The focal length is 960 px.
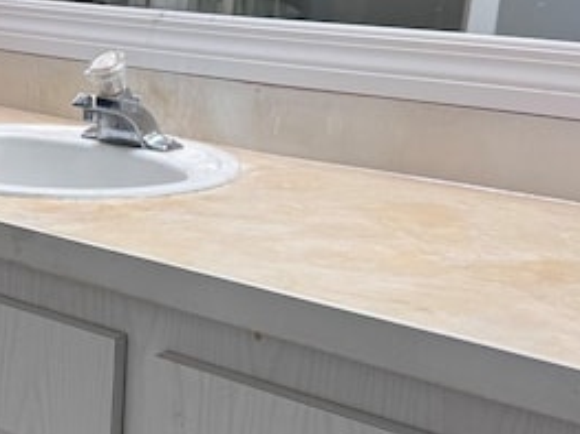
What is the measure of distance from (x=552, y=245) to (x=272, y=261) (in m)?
0.30

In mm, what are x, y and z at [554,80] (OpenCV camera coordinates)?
(293, -152, 1145)

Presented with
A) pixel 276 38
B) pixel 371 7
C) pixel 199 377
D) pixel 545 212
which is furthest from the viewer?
pixel 371 7

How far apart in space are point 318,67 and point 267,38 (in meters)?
0.09

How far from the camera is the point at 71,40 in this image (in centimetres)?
147

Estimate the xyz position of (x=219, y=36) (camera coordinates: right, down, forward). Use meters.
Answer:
(-0.10, -0.25, 1.35)

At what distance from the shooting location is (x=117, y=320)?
31.7 inches

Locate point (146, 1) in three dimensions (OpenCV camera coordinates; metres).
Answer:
(-0.26, -0.39, 1.76)

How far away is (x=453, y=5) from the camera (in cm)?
216

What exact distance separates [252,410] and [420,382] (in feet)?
0.45

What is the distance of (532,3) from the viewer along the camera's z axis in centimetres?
220

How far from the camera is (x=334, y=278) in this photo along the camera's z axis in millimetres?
752

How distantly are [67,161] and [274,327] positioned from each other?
0.66 m

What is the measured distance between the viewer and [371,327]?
673 millimetres

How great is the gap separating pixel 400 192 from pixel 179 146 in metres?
0.30

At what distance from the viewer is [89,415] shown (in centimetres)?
82

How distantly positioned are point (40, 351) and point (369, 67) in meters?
0.60

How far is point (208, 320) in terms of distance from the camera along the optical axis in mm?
762

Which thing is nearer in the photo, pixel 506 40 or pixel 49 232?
pixel 49 232

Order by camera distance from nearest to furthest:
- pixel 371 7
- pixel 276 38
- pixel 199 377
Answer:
pixel 199 377, pixel 276 38, pixel 371 7

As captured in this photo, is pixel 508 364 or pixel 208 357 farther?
pixel 208 357

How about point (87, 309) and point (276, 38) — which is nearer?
point (87, 309)

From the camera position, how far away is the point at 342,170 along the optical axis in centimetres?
123
